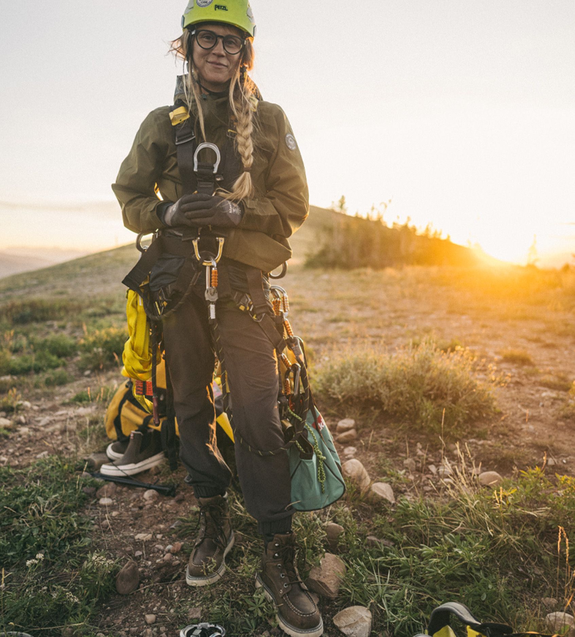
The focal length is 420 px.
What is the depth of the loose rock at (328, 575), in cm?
231.2
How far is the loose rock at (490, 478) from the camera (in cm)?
307.8
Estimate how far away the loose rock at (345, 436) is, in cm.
381.1
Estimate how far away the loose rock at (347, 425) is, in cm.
397.3
